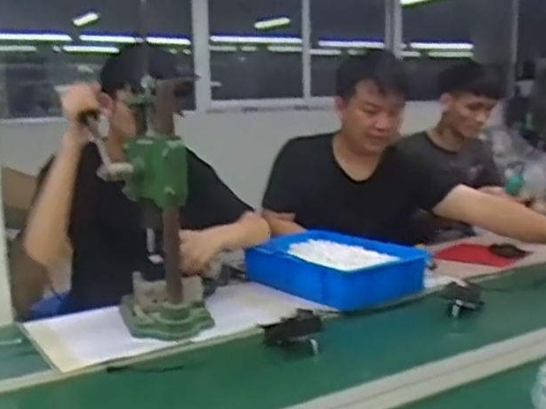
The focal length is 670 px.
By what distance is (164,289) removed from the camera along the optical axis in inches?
49.44

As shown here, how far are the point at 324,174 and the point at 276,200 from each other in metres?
0.214

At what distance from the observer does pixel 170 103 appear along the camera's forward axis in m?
1.233

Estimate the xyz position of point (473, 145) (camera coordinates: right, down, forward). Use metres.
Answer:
(0.607, -0.181, 2.067)

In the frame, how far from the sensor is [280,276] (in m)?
1.524

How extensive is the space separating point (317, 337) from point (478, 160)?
3.654 ft

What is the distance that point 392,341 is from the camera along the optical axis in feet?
4.093

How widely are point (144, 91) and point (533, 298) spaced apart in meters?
0.913

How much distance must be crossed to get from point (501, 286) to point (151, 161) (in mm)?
804

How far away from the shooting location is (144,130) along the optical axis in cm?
124.7

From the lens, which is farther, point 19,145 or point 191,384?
point 19,145

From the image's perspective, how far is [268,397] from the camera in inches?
46.18

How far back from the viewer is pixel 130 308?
1.317 m

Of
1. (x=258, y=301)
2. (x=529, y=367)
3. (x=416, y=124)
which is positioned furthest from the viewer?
(x=416, y=124)

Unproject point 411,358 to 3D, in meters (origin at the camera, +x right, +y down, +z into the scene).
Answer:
(0.245, 0.273, 1.202)

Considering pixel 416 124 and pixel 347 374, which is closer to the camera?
pixel 347 374

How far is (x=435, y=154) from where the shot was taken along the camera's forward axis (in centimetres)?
212.2

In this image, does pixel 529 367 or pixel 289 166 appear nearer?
pixel 529 367

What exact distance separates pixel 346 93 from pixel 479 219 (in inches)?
18.17

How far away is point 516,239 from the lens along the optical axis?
1.743 metres

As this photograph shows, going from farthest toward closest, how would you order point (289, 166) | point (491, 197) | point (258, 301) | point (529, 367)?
point (289, 166) > point (491, 197) > point (258, 301) > point (529, 367)

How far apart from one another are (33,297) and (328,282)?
1217mm

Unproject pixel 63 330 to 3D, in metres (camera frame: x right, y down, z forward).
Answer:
(-0.409, 0.245, 1.285)
